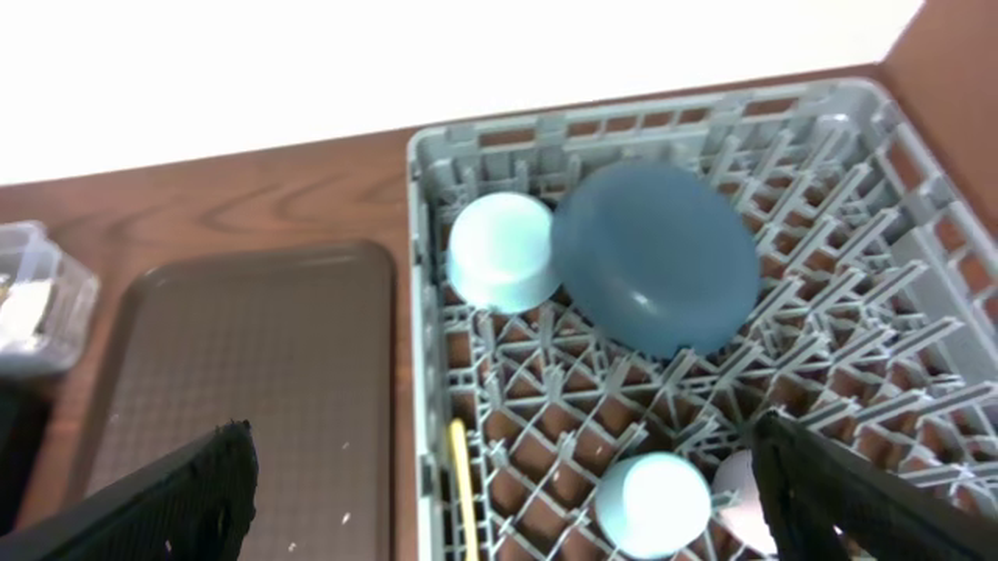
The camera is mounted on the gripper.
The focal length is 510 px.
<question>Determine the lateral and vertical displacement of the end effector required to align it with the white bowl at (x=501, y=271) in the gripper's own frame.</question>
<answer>4 mm right, 108 mm down</answer>
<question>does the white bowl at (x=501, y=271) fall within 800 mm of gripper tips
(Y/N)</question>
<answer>Y</answer>
